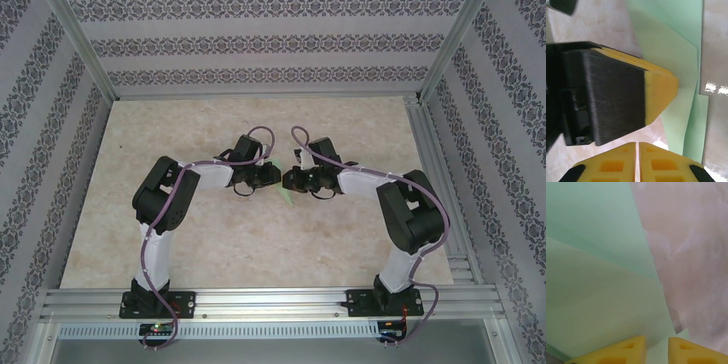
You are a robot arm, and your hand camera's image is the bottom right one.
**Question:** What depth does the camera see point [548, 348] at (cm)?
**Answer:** 7.1 cm

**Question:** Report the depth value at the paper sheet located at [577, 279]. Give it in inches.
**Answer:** 3.0 in

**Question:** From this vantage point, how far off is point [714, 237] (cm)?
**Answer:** 12.8 cm

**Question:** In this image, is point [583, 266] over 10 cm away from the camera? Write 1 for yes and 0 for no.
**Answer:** 0

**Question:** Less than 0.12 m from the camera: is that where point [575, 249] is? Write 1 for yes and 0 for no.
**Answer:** 1

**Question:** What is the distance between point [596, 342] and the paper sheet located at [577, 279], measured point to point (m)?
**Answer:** 0.028 m

